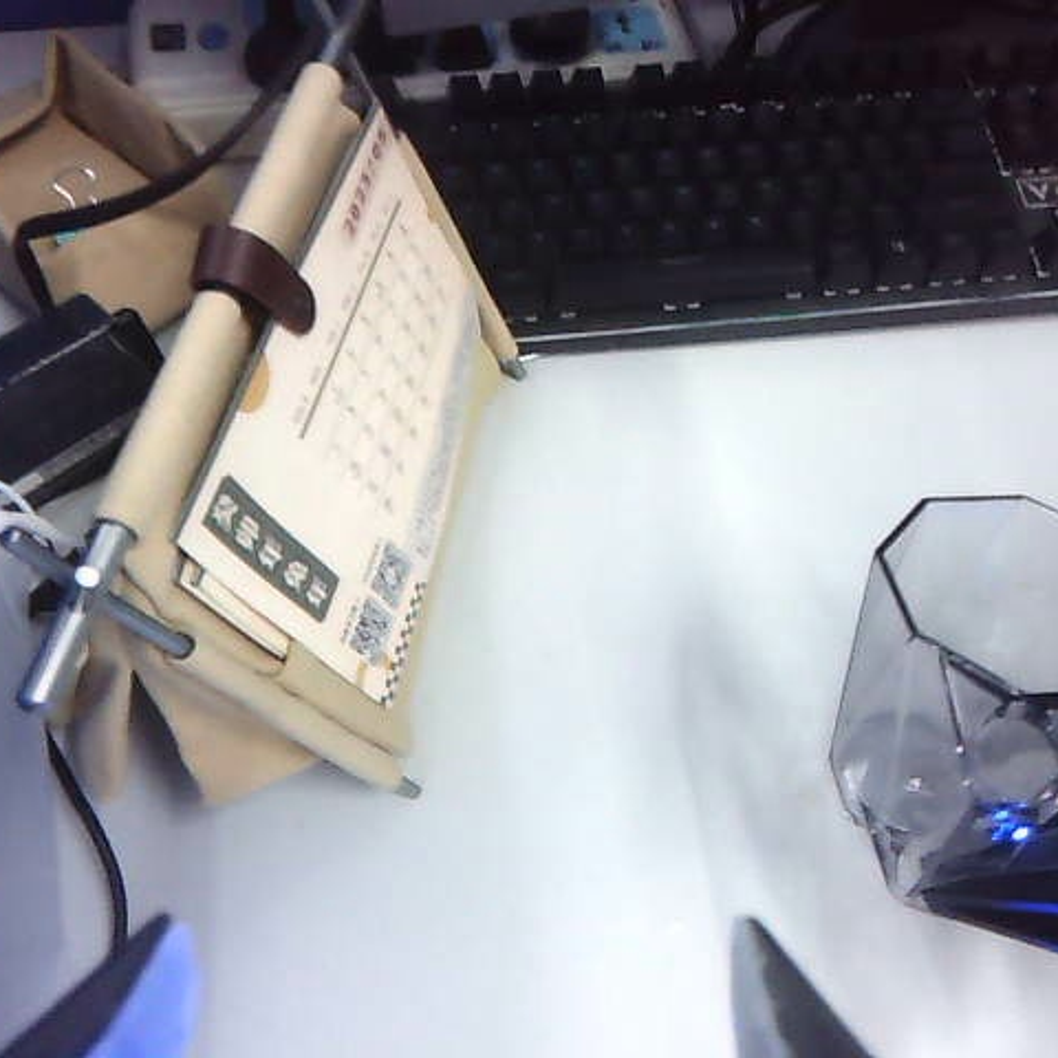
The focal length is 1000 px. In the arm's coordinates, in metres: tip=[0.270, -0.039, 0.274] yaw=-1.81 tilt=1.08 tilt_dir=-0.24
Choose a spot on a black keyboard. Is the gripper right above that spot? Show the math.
Black keyboard: at (688, 203)
Spot straight below the gripper: below the image
Gap right in the image ≈ 0.065 m
Gap up in the image ≈ 0.345 m
Image right, in the arm's axes = (cos(yaw), sin(yaw)) = (cos(-1.81), sin(-1.81)) = (-0.237, -0.972)
Image up, in the arm's axes = (-sin(yaw), cos(yaw)) = (0.972, -0.237)
Move = gap right × image right + gap up × image up = 0.065 × (-0.237, -0.972) + 0.345 × (0.972, -0.237) = (0.320, -0.145) m
Goal = tip + move = (0.270, -0.039) + (0.320, -0.145) = (0.590, -0.184) m
Length of the move = √(0.320² + (-0.145)²) = 0.351 m
Lined up (within 0.02 m)? 0.351 ≥ 0.02, so no
